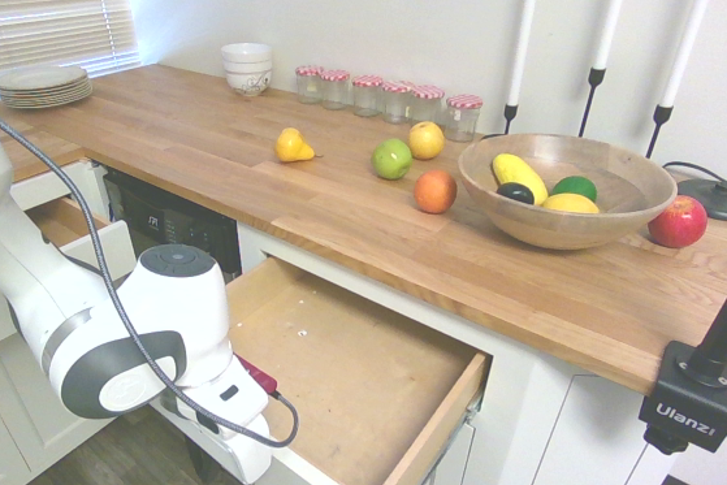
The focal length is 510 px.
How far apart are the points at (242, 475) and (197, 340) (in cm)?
15.9
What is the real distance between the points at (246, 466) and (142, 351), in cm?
18.4
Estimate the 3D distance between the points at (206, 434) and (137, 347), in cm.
17.9
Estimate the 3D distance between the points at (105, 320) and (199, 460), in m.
0.28
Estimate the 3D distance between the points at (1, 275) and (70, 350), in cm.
10.0
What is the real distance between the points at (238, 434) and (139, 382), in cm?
13.1
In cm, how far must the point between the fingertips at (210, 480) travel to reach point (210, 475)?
3.2
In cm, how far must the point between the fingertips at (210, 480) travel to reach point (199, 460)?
5.2
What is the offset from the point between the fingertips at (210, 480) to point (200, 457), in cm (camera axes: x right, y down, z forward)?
-0.3, -4.8, -4.2
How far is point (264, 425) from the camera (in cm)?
54.1
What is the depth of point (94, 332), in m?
0.43
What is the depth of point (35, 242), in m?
0.46
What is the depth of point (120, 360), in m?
0.42
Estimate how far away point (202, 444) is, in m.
0.58
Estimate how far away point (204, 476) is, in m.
0.64
